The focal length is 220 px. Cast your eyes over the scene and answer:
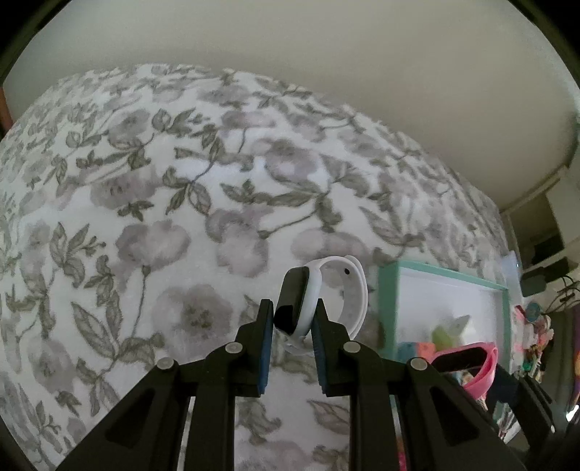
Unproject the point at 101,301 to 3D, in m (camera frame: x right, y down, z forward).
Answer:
(-0.151, 0.043, 0.128)

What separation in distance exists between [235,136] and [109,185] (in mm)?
144

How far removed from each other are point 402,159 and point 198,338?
13.75 inches

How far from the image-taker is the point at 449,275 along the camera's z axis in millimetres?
205

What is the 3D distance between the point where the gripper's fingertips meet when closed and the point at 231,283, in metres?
0.06

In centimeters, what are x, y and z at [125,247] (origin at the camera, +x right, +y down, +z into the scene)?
(-13.7, -0.1, 15.0)

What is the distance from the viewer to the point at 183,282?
156 mm

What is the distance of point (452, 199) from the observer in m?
0.30

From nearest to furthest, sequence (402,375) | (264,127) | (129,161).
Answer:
(402,375) < (129,161) < (264,127)

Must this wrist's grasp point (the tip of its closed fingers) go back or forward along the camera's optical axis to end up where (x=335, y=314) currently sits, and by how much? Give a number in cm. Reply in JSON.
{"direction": "forward", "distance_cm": 4.9}

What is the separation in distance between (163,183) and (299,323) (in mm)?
172

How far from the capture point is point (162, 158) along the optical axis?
0.19 metres

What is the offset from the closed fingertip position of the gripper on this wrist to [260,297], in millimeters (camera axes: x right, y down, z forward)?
(-22, 3, 38)

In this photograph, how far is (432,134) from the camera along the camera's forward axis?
0.34 meters

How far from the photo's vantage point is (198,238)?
171 millimetres

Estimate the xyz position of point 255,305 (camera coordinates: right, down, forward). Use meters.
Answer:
(-0.026, 0.043, 0.165)

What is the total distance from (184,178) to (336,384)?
197 millimetres

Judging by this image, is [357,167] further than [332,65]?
No

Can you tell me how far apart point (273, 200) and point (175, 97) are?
0.22 metres

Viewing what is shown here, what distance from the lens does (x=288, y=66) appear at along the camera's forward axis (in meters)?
0.29

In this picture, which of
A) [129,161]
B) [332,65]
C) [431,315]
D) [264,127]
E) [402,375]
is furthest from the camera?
[332,65]

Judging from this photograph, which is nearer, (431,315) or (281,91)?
(431,315)

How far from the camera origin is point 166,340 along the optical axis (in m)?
0.14

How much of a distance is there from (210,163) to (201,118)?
0.09m

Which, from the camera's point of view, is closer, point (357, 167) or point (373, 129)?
point (357, 167)

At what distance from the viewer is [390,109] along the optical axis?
324 mm

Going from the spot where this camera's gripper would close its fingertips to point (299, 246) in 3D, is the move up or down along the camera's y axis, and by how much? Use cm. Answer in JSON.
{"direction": "up", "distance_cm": 3.7}
